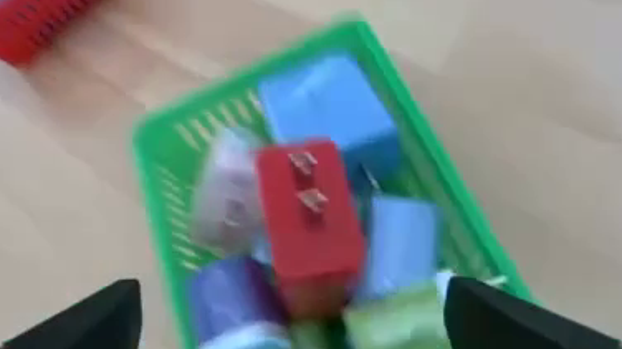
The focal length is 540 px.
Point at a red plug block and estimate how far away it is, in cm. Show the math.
Position in the image: (315, 237)
Edge pixels: (268, 238), (358, 220)
Apparent size = sqrt((358 - 268)^2 + (238 - 220)^2) = 92 px
Physical size: about 2.8 cm
Distance from the camera = focal length * physical size / apparent size = 540 * 2.8 / 92 = 16.4 cm
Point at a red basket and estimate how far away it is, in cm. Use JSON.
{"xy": [10, 28], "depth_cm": 34.1}
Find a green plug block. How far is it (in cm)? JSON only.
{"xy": [396, 328], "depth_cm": 15.5}
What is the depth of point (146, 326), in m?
0.267
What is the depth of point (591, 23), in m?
0.248
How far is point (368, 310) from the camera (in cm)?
16.0
